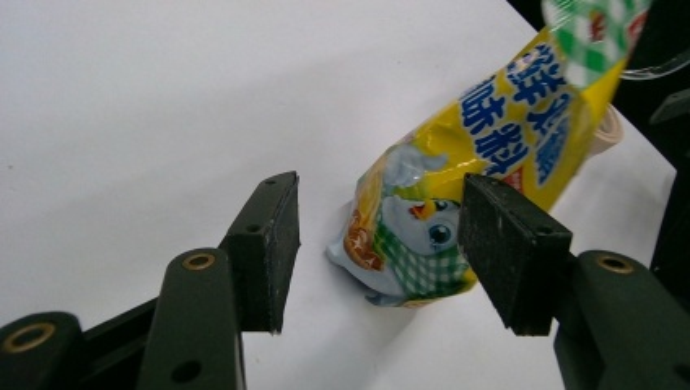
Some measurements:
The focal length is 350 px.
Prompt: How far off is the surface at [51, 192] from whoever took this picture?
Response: 18.3 centimetres

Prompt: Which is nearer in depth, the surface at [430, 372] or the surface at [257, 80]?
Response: The surface at [430, 372]

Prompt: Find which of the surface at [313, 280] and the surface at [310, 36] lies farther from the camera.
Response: The surface at [310, 36]

